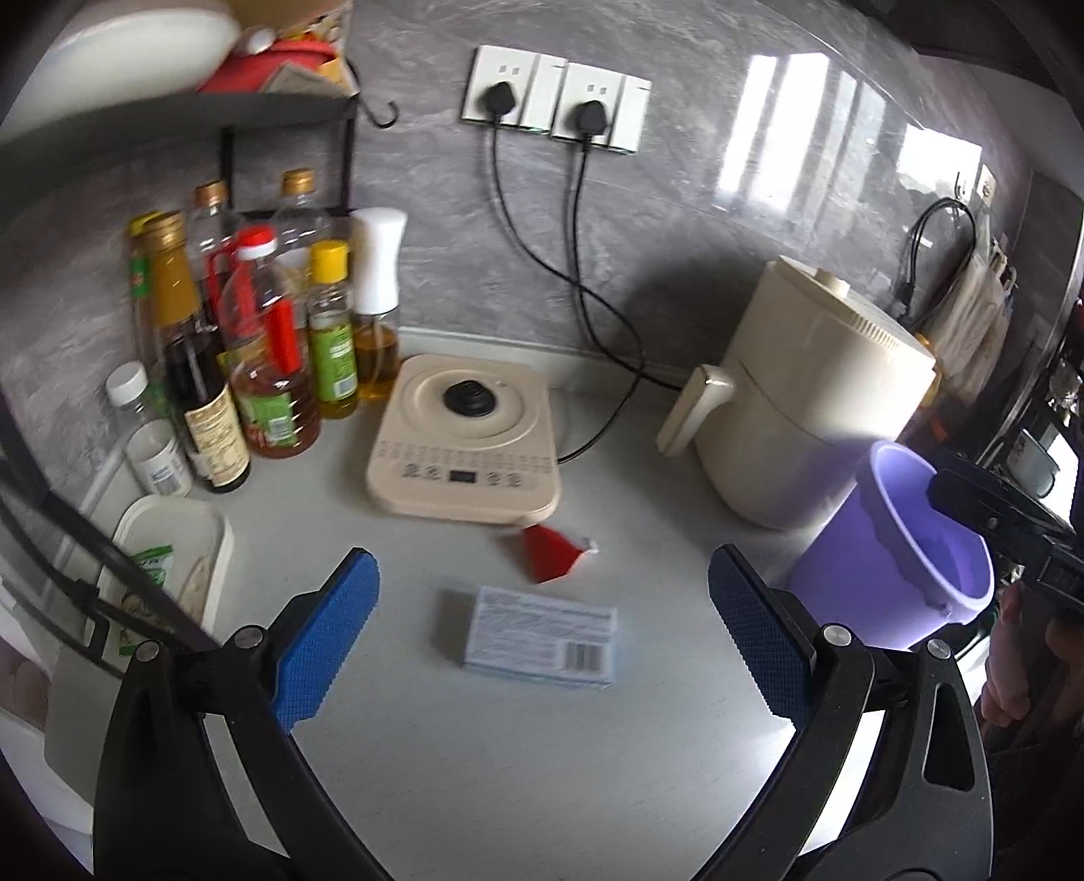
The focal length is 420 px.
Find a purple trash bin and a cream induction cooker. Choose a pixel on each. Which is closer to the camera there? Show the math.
Purple trash bin: pixel (864, 558), depth: about 24.6 cm
Cream induction cooker: pixel (465, 442), depth: about 38.8 cm
Comparison: 24.6 < 38.8
Answer: purple trash bin
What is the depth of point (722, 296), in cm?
47.2
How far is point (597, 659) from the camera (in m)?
0.260
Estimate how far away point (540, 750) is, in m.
0.219
